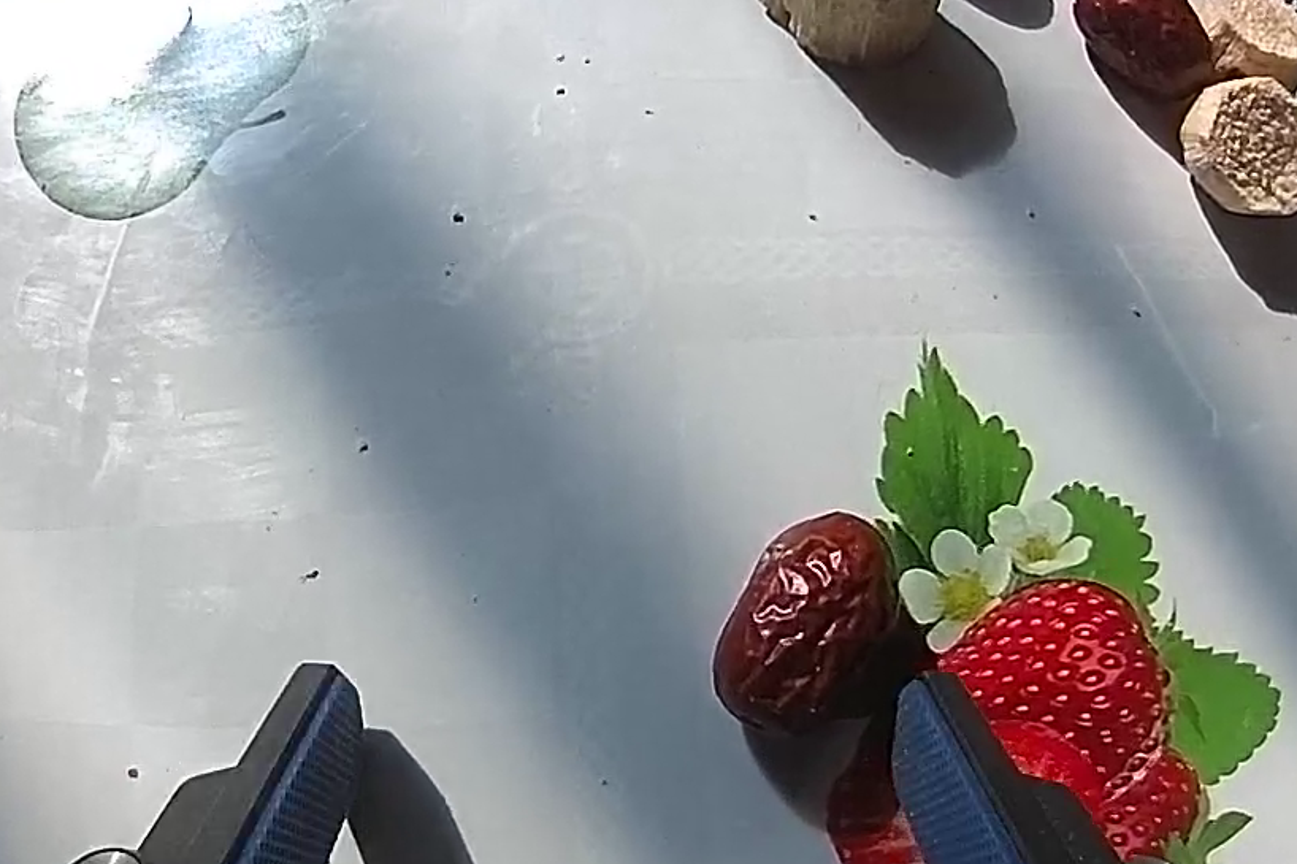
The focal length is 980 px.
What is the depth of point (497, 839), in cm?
12.0
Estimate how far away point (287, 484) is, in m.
0.133
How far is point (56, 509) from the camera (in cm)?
13.1
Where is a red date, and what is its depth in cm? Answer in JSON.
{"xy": [803, 620], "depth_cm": 11.3}
